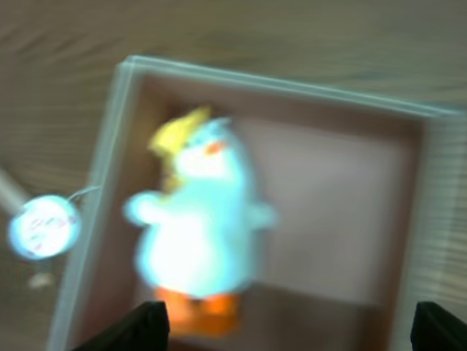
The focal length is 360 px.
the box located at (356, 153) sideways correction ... right: 5.7 cm
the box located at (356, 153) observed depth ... 28.4 cm
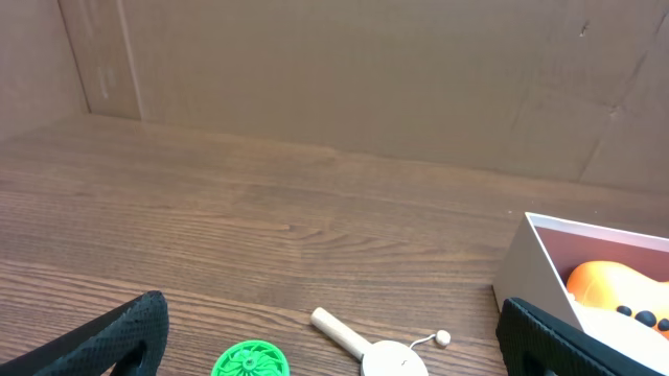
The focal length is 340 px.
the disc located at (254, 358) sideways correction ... left: 5.5 cm
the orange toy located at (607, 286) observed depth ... 27.6 cm
